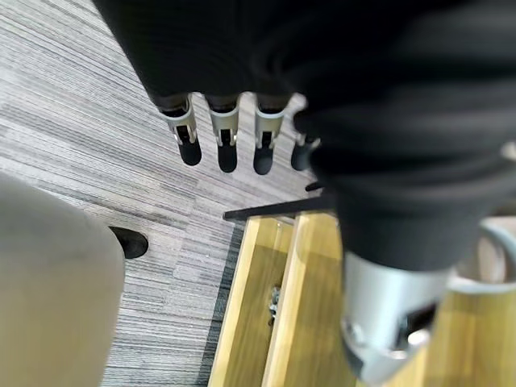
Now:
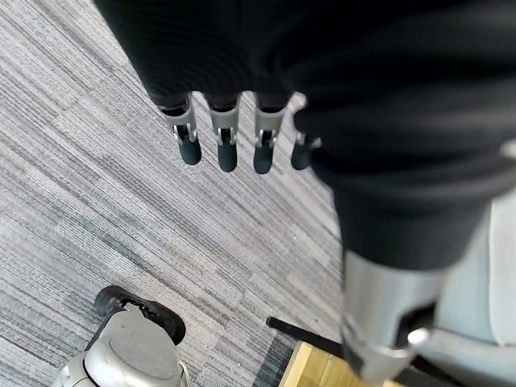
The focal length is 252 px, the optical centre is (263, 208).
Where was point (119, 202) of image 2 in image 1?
[36, 147]
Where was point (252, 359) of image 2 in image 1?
[219, 249]
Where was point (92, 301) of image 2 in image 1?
hidden
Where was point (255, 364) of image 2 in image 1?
[222, 251]
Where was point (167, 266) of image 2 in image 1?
[111, 194]
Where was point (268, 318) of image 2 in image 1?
[224, 213]
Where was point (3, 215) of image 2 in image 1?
out of view
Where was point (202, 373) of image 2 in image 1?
[177, 270]
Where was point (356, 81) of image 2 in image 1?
on the gripper
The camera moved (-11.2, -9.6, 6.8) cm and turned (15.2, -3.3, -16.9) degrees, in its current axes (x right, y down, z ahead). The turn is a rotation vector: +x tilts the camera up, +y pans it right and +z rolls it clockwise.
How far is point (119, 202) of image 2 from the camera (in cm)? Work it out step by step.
In image 1: (36, 147)
Lens distortion: small
With the camera's turn undone = (36, 147) rotated by (-15.2, 3.3, 16.9) degrees = (88, 161)
Disparity in y = 161 - 202 = -41 px
Pixels from centre = 161 - 208 = -47 px
Depth = (focal length * move down - pixels from centre * move ahead) / disparity = (252 * (-9.6) - (-47) * 6.8) / (-41) = (-2419.2 - (-319.6)) / (-41) = -2099.6 / (-41) = 51.2 cm
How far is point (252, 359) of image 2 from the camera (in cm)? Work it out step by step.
In image 1: (219, 249)
Lens distortion: small
With the camera's turn undone = (219, 249) rotated by (-15.2, 3.3, 16.9) degrees = (210, 307)
Disparity in y = 307 - 359 = -52 px
Pixels from centre = 307 - 208 = 99 px
Depth = (focal length * move down - pixels from centre * move ahead) / disparity = (252 * (-9.6) - 99 * 6.8) / (-52) = (-2419.2 - 673.2) / (-52) = -3092.4 / (-52) = 59.5 cm
